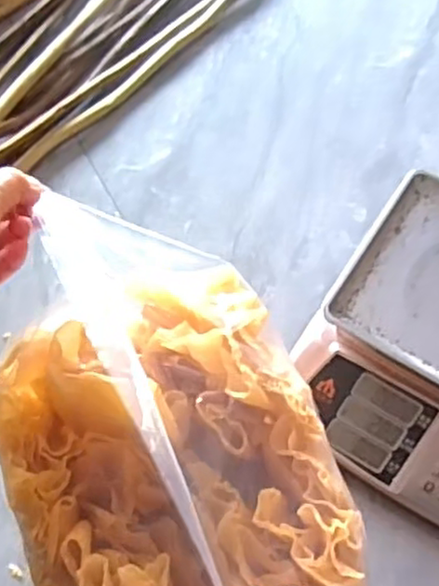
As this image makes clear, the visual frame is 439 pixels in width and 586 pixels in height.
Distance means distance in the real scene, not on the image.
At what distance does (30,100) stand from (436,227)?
1.866 ft

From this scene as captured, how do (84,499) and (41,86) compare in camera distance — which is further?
(41,86)

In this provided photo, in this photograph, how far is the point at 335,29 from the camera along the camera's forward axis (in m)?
1.11

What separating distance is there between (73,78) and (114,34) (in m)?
0.11

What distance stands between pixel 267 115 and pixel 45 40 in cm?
35.0

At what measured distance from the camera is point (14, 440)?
0.39 m

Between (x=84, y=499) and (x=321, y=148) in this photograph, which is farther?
(x=321, y=148)

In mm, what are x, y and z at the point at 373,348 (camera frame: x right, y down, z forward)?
(165, 64, 765)

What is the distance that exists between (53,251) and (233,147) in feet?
2.10

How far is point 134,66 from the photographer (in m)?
1.05

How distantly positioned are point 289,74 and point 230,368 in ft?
2.60

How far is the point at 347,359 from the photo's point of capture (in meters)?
0.78

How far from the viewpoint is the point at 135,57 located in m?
1.05

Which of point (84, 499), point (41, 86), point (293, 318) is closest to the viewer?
point (84, 499)

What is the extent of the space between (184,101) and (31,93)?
22.1cm

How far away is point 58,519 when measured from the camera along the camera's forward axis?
0.36 meters

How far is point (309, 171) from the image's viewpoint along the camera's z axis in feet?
3.23

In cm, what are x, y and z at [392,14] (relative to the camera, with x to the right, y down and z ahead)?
(25.6, -41.9, 114.4)

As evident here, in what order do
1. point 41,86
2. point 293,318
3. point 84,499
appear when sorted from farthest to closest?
point 41,86, point 293,318, point 84,499

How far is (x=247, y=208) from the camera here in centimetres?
95.4

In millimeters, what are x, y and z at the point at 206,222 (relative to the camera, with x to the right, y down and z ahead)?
(-22, -90, 940)

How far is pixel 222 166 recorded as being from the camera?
3.224ft
